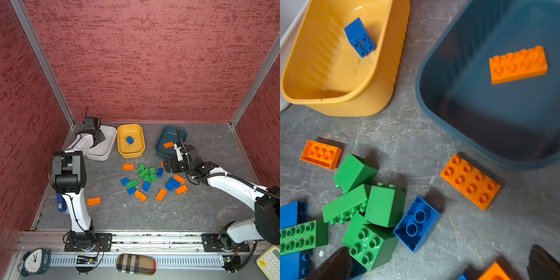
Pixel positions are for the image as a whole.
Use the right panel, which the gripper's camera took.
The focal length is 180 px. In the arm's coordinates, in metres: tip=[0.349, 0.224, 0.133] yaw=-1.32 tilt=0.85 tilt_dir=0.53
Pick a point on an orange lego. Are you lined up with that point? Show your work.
Orange lego: at (469, 181)
Spot straight below the gripper: (467, 239)
Error right in the image ≈ 0.008 m
Error up in the image ≈ 0.058 m
Image right, in the arm's axes = (cos(yaw), sin(yaw)) = (cos(-1.32), sin(-1.32)) = (0.248, -0.969)
Image up, in the arm's axes = (-sin(yaw), cos(yaw)) = (0.969, 0.248)
Move = error right × image right + error up × image up = 0.008 × (0.248, -0.969) + 0.058 × (0.969, 0.248) = (0.058, 0.007) m
Target = tip + move = (0.349, 0.224) + (0.058, 0.007) = (0.407, 0.231) m
Length of the move = √(0.058² + 0.007²) = 0.058 m
Lined up (within 0.02 m)? 0.058 ≥ 0.02, so no
